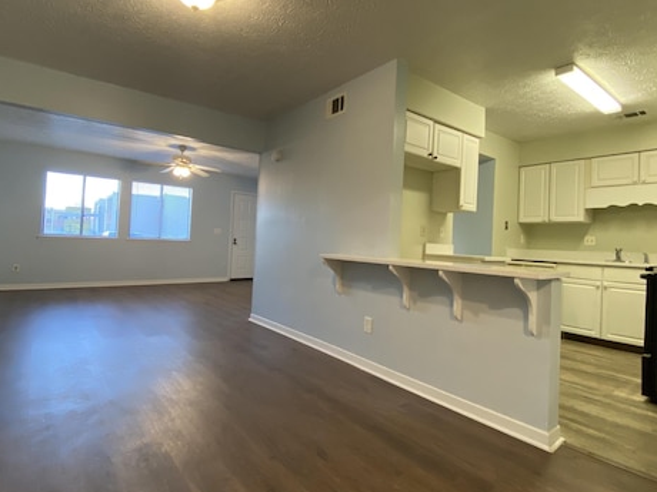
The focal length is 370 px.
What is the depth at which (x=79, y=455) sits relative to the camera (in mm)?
1872

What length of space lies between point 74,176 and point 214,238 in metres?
2.92

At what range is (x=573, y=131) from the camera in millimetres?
4698

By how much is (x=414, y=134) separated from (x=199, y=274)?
6.46m

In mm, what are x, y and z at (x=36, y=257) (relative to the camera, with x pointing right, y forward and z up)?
(-5233, 6601, -183)

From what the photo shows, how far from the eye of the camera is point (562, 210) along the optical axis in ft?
16.0

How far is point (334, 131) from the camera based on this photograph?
11.6 ft

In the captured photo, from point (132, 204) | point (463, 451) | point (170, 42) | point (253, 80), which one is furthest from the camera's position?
point (132, 204)

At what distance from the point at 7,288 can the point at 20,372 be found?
4.70 metres

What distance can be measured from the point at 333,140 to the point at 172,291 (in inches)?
192

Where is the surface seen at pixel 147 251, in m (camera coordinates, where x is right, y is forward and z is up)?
(-3.76, 7.65, -0.09)

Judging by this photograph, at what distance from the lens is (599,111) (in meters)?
3.90

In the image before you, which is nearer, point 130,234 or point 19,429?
point 19,429

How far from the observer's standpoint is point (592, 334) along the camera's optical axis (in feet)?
14.2

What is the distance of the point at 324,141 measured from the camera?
145 inches

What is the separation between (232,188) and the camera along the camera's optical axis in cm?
862

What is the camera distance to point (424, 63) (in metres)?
2.97

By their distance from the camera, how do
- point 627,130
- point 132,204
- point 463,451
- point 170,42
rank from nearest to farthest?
point 463,451 → point 170,42 → point 627,130 → point 132,204

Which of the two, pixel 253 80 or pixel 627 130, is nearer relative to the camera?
pixel 253 80

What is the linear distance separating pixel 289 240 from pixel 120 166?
504cm

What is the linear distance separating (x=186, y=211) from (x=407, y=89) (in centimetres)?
636

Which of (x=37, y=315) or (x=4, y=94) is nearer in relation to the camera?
(x=4, y=94)

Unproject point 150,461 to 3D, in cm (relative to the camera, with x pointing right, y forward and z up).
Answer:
(-87, 185, -104)
